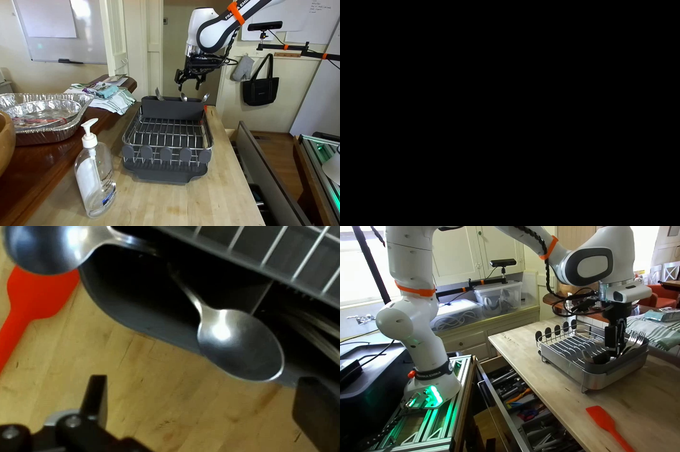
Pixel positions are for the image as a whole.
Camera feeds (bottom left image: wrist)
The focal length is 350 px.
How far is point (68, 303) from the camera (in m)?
0.342
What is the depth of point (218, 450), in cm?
44.2
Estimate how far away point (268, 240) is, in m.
0.274
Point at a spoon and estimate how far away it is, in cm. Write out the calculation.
Location: (240, 344)
Edges: (203, 354), (230, 309)
Size in pixels = √((230 - 203)² + (354 - 309)²) = 52 px
Physical size ≈ 2.9 cm
Distance = focal length · physical size / size in pixels = 350 · 2.9 / 52 = 19.5 cm
